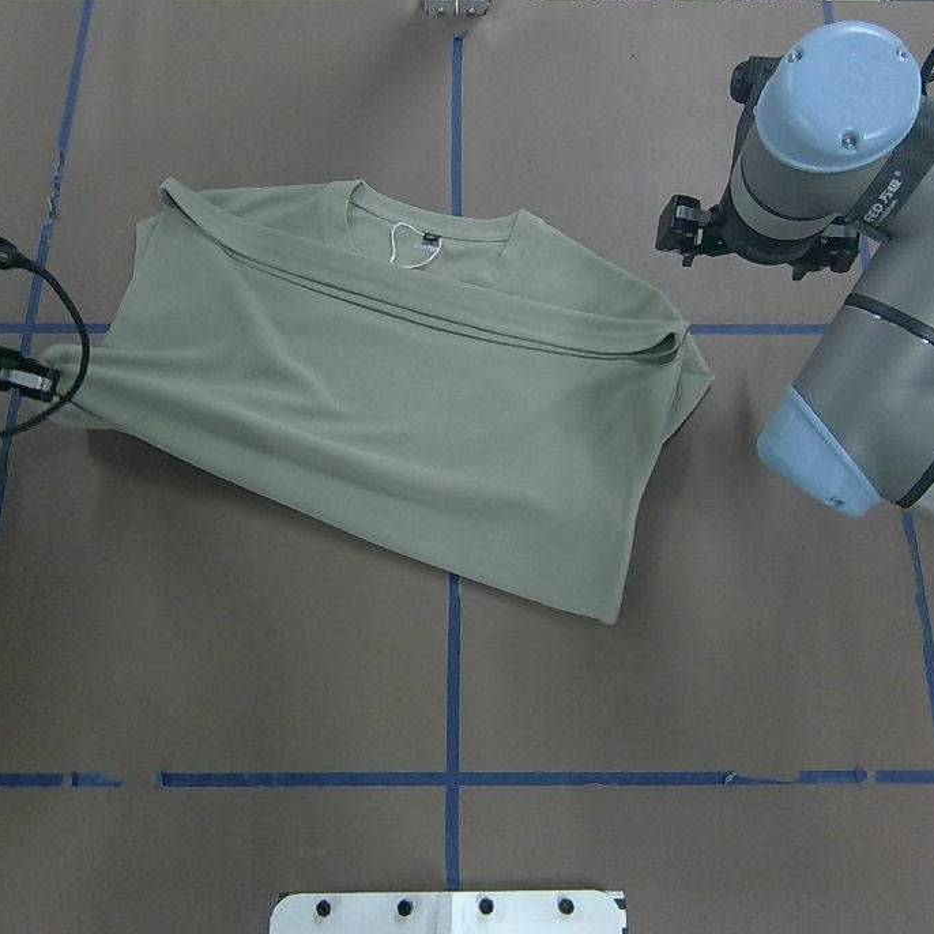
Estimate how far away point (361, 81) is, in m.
0.998
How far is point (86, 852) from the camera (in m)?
0.734
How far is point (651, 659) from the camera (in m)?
0.792
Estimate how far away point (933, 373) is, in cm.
51.8
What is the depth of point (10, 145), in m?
0.970
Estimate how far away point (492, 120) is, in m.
0.986
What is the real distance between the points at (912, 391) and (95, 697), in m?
0.648
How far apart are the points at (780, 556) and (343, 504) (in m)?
0.382
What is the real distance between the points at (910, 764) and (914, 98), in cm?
52.7
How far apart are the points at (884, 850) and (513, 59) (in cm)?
82.7
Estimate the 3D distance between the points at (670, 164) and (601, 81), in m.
0.123
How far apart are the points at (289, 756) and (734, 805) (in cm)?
35.7
